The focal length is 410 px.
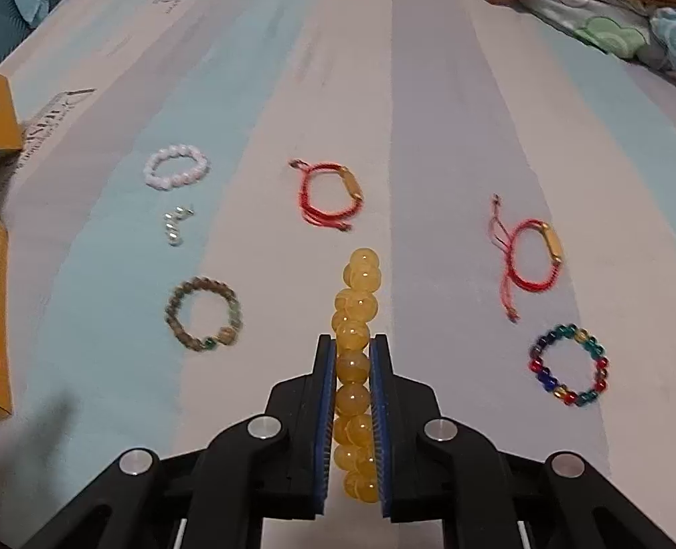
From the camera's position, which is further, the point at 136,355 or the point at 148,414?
the point at 136,355

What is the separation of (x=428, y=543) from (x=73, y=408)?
26.8cm

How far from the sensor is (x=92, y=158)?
0.424 meters

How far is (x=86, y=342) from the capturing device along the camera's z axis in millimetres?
289

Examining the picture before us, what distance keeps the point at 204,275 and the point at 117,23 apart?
2.639 ft

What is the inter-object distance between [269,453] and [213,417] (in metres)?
0.211

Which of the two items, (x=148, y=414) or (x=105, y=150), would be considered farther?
(x=105, y=150)

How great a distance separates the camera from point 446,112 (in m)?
0.443

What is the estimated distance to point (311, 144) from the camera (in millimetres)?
411

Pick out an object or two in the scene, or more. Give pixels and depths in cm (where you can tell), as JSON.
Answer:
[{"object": "yellow bead bracelet", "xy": [355, 359]}, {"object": "striped bed", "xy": [446, 93], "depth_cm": 47.1}]

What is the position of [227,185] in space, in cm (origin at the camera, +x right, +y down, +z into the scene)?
(-10.7, -8.4, 38.0)

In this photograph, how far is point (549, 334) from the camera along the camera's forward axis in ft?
0.912

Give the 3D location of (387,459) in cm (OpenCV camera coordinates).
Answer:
(0.9, 3.5, 7.1)

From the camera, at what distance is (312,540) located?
8.39 inches

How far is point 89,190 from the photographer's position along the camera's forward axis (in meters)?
0.391

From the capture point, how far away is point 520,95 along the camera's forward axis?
0.470 m

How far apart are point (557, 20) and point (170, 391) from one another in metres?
0.879

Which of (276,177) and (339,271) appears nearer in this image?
(339,271)
